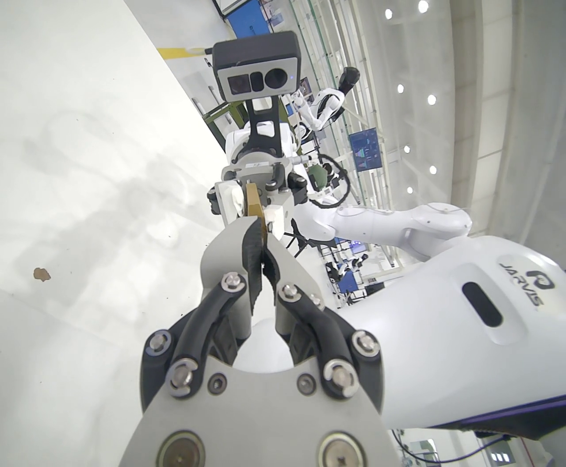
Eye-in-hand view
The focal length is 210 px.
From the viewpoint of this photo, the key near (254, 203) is 0.13 metres away.
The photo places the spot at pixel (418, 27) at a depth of 3.40 metres.
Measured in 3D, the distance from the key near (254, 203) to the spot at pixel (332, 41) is 6.30 metres.
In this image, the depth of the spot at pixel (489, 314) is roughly 0.26 metres.
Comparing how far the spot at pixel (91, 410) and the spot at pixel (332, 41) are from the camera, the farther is the spot at pixel (332, 41).
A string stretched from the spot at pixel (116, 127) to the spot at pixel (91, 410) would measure 0.36 metres.
